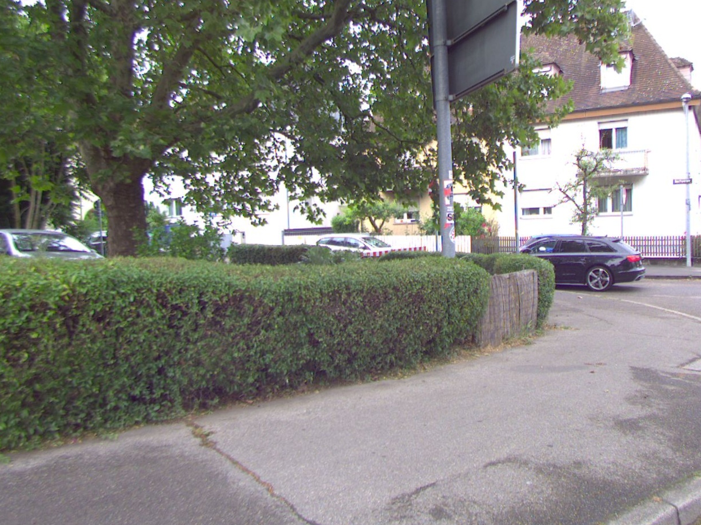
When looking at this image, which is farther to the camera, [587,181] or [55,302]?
[587,181]

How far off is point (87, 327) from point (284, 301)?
1.39 meters

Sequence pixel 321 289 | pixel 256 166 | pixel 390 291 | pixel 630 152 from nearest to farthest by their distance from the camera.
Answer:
1. pixel 321 289
2. pixel 390 291
3. pixel 256 166
4. pixel 630 152

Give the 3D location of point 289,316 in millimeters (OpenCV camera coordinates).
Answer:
(-473, 413, 4582)

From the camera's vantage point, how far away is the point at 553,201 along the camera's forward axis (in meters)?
26.7

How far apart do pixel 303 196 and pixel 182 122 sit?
5.78 metres

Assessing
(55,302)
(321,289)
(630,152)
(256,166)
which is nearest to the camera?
(55,302)

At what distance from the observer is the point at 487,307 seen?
6316 mm

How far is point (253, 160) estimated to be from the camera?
476 inches

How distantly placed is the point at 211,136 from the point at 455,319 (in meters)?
3.69

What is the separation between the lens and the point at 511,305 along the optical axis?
7219 millimetres

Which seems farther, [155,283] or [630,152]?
[630,152]

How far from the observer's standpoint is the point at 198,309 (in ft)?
13.5

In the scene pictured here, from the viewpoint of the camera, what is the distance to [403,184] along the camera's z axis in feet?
36.0

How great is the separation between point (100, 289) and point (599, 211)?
2343cm

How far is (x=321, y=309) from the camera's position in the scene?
4712mm

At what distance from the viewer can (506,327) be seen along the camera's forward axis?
703cm

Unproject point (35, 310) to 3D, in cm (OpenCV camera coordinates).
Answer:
(-186, 27, 357)

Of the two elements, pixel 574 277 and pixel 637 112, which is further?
pixel 637 112

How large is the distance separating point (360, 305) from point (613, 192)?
20993 mm

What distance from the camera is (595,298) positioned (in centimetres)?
1171

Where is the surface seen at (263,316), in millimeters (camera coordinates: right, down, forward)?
(-656, 402, 4448)

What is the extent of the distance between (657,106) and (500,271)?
2057cm
